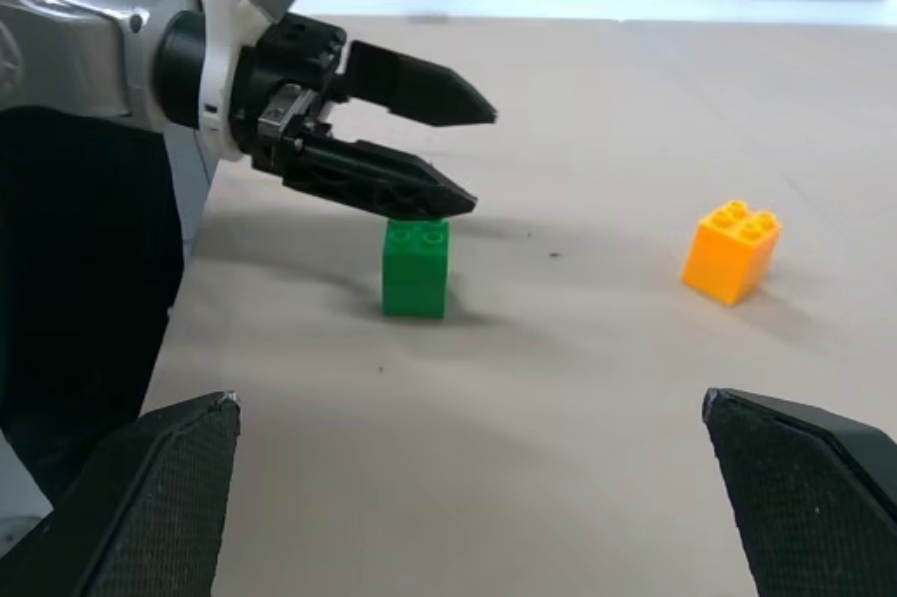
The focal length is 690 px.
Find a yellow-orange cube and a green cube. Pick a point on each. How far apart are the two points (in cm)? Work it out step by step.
Yellow-orange cube: pixel (732, 254), depth ≈ 33.5 cm
Green cube: pixel (413, 268), depth ≈ 31.7 cm
Offset across the image ≈ 15.6 cm
Depth offset = 33.5 − 31.7 = 1.8 cm
Distance = √(offset across the image² + depth offset²) = √(15.6² + 1.8²) = 15.7 cm
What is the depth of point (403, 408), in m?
0.284
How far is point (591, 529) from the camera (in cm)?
23.8
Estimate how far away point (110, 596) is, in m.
0.061
